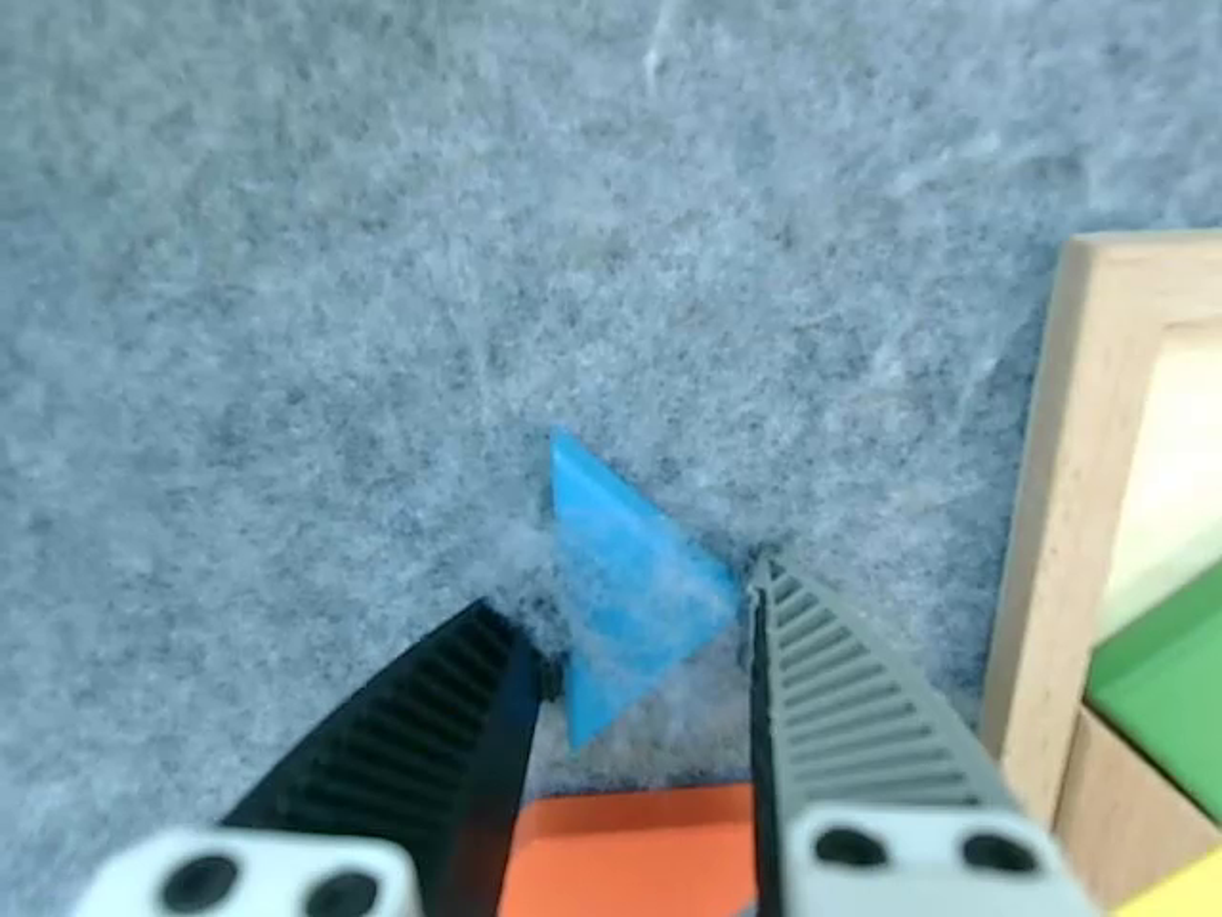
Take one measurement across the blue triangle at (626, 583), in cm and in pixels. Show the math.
Physical size: about 2.4 cm
Endpoints: (560, 588), (732, 577)
Apparent size = sqrt((732 - 560)^2 + (588 - 577)^2) = 172 px
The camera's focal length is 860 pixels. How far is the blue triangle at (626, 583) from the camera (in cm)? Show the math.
Depth = focal length * physical size / apparent size = 860 * 2.4 / 172 = 12.0 cm
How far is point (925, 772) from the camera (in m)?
0.084
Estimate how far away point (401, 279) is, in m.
0.105
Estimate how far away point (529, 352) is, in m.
0.108
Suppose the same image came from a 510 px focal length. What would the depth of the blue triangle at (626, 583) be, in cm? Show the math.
Depth = focal length * physical size / apparent size = 510 * 2.4 / 172 = 7.1 cm
